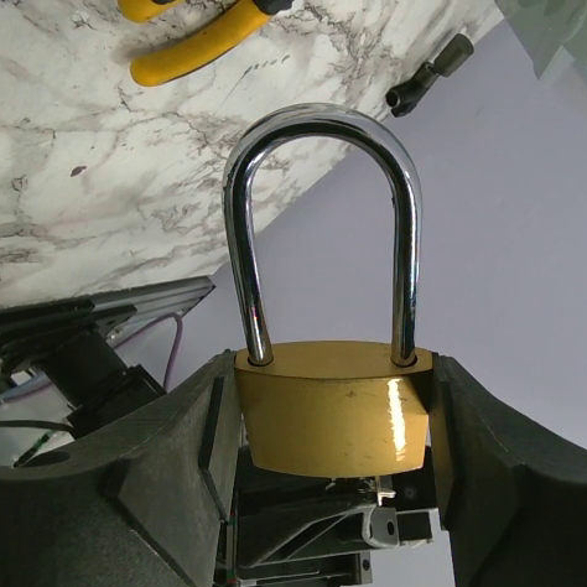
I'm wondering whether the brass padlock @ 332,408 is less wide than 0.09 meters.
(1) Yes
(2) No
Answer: 1
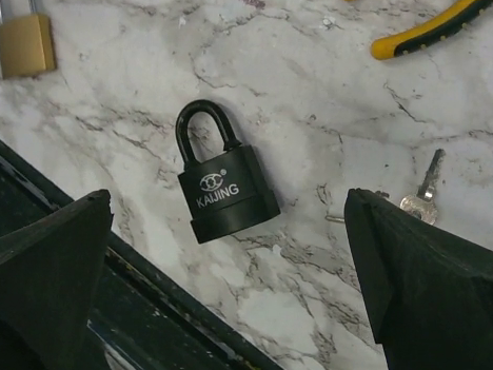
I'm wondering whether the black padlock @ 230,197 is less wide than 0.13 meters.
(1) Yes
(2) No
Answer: 1
